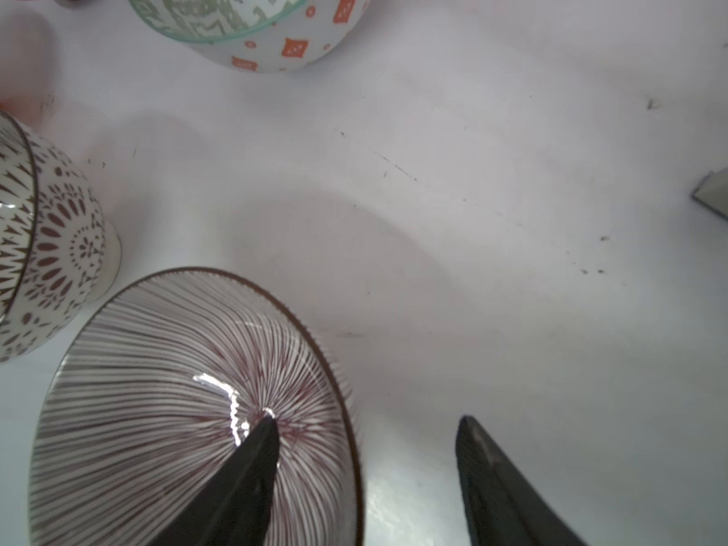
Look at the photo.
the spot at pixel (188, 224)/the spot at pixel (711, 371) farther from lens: The spot at pixel (188, 224)
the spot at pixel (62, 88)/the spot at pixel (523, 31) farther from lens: The spot at pixel (62, 88)
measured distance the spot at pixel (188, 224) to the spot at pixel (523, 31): 18.5 centimetres
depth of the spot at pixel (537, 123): 12.4 centimetres
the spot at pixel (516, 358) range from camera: 12.0 centimetres
